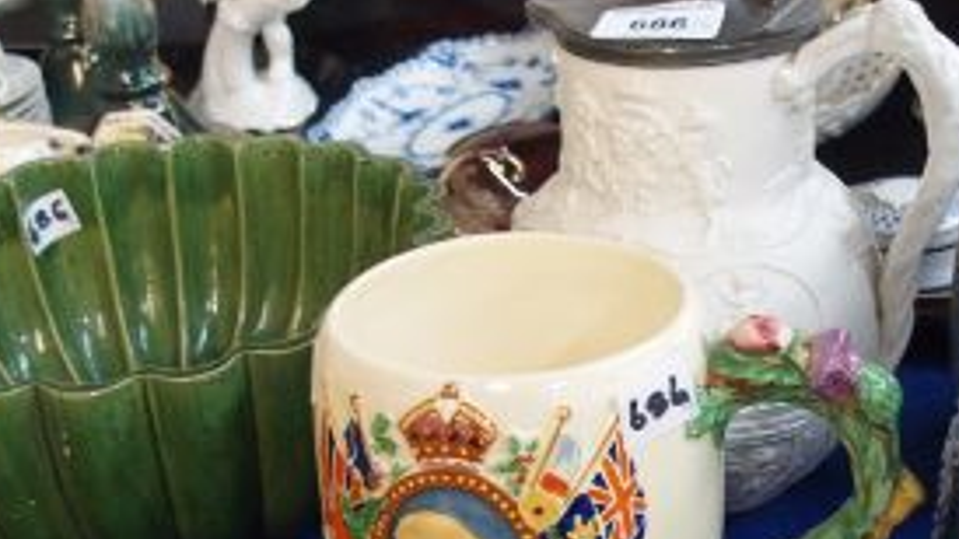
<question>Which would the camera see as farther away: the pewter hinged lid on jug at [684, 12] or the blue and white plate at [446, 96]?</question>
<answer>That's the blue and white plate.</answer>
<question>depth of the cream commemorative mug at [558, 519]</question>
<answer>It's 66.4 cm away.</answer>
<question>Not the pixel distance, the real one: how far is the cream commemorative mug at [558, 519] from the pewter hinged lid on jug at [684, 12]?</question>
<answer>That's roughly 16.9 cm.</answer>
